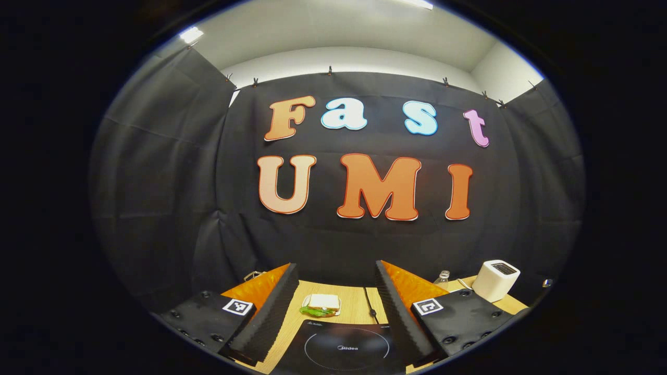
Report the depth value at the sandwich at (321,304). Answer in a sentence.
The depth is 0.433 m.
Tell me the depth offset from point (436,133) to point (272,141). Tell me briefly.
About 0.147 m.
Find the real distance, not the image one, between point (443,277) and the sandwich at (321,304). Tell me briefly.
Somewhere around 0.403 m.
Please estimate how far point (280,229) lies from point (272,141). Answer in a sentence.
It's about 0.502 m.
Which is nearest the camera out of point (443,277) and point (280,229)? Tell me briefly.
Point (443,277), I think.
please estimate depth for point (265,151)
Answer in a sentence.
Its depth is about 0.790 m.
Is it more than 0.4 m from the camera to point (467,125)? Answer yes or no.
Yes.
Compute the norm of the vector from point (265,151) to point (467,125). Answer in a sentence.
I'd say 1.082 m.
